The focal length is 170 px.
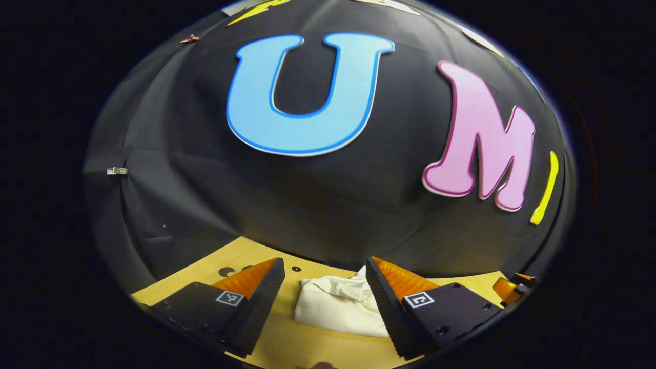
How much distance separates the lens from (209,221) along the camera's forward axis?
0.411 m

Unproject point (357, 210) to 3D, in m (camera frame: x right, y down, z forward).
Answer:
(0.055, 0.045, 0.301)

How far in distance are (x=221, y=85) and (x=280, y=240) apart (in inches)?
18.77

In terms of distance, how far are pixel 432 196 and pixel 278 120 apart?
31.7cm

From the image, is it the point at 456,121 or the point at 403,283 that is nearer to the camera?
the point at 403,283

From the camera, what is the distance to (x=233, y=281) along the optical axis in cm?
8.4

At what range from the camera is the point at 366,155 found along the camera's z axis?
25.5 centimetres

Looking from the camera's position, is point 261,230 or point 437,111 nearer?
point 437,111

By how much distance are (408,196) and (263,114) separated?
31.4 centimetres

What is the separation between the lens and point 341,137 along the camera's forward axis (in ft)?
0.810

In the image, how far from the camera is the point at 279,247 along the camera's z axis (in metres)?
0.423

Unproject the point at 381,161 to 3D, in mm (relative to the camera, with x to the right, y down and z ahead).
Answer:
(88, -53, 254)

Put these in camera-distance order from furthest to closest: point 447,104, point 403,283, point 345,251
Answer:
point 345,251 > point 447,104 > point 403,283

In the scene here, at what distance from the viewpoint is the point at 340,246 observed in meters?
0.357

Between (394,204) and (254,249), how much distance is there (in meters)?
0.427

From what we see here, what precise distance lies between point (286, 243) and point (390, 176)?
0.318 meters

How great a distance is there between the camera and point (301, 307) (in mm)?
258

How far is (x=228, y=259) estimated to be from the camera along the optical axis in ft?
1.198

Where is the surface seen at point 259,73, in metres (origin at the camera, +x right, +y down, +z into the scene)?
(-0.141, -0.271, 0.232)

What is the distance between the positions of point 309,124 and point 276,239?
327 millimetres

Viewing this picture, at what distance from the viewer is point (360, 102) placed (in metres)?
0.225

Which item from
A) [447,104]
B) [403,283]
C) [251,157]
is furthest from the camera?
[251,157]

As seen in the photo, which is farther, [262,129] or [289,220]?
[289,220]
